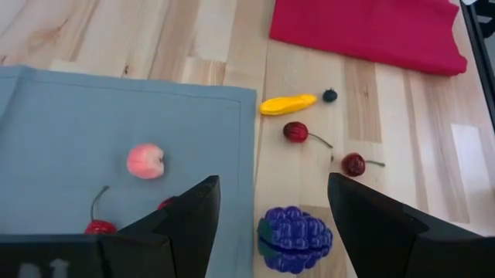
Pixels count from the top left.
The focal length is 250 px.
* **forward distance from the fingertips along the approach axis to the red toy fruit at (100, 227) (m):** 0.064
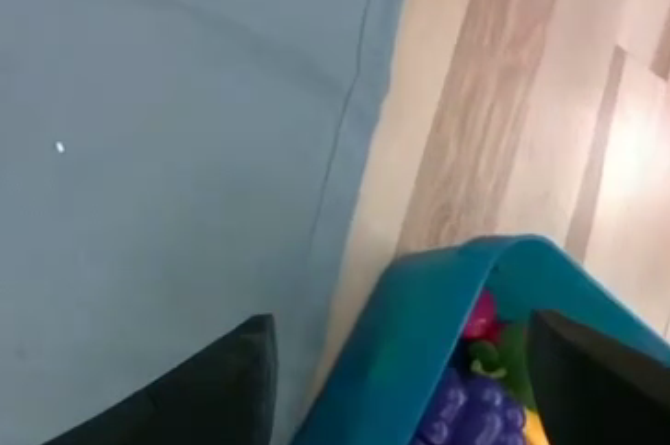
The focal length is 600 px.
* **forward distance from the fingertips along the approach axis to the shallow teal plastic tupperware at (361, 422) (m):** 0.061
